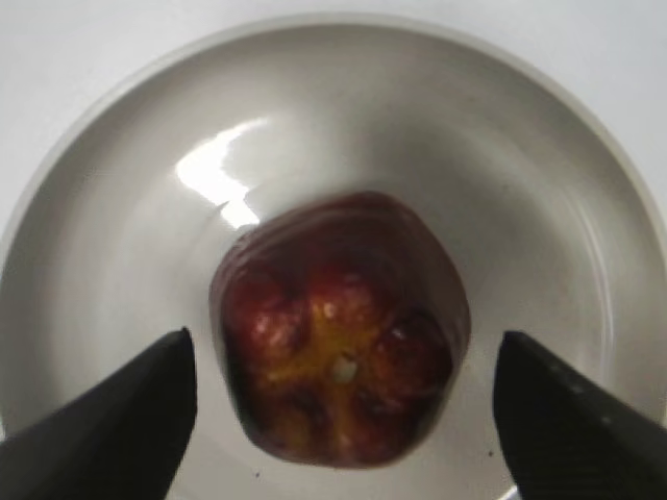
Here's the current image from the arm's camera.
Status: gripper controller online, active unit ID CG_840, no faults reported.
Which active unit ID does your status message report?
The active unit ID is CG_840.
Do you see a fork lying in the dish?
No, there is no fork in the dish.
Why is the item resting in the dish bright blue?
The item in the dish isn't blue; it is dark red with some orange-brown.
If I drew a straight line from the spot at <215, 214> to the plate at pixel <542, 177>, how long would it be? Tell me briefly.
roughly 107 millimetres
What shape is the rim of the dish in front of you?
Round
